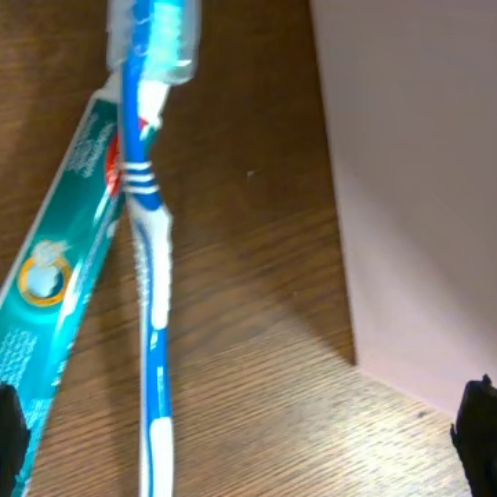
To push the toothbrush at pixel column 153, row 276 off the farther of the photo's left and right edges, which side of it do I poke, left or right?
left
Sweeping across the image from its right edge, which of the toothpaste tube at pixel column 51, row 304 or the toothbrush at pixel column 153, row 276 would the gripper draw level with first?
the toothbrush
